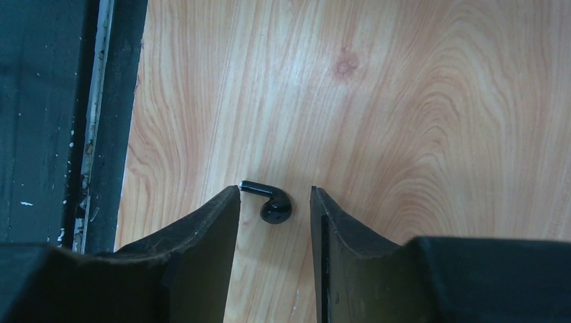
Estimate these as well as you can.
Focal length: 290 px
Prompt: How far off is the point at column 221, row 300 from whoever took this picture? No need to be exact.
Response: Roughly 11 cm from the viewpoint.

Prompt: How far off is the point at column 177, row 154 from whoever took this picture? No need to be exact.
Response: Roughly 17 cm from the viewpoint.

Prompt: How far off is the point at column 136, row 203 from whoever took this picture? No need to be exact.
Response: Roughly 18 cm from the viewpoint.

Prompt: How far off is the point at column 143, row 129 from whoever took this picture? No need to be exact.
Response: Roughly 17 cm from the viewpoint.

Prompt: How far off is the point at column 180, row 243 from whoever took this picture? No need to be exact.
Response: Roughly 8 cm from the viewpoint.

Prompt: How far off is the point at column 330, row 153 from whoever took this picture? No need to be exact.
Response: Roughly 15 cm from the viewpoint.

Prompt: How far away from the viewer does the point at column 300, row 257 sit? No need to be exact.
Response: That's 16 cm.

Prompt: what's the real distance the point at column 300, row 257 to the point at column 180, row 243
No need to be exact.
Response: 10 cm

